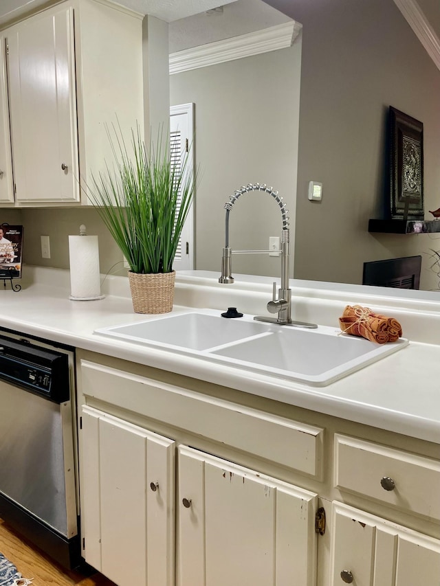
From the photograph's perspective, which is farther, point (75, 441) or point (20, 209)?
point (20, 209)

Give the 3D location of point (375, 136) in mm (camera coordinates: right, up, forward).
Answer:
(1066, 1078, 3377)

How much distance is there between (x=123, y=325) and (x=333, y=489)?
83 centimetres

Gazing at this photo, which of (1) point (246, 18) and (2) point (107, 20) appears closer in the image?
(2) point (107, 20)

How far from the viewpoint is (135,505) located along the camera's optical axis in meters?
1.33

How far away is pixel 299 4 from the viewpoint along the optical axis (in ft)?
8.84

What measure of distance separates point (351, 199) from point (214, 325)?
6.39ft

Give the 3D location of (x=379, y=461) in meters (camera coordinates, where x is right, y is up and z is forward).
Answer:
(0.29, -0.30, 0.88)

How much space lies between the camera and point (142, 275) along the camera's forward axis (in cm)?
173

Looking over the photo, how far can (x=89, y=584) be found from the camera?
1612 millimetres

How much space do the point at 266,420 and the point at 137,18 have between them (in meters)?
1.68

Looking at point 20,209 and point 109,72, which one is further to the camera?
point 20,209

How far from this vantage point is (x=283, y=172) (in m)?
2.89

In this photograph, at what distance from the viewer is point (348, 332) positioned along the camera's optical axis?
4.65 ft

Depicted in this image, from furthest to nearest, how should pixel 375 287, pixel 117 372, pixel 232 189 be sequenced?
pixel 232 189 > pixel 375 287 > pixel 117 372

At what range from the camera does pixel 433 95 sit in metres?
3.95

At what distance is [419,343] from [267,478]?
2.00 feet

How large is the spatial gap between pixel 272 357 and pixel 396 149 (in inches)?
101

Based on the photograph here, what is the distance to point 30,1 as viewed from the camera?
6.12ft

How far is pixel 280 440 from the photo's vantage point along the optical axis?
39.8 inches

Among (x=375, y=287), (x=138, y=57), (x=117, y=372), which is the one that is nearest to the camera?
(x=117, y=372)

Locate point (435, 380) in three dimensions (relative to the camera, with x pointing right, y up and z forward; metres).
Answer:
(0.46, -0.19, 1.05)

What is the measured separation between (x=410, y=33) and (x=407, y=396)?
349cm
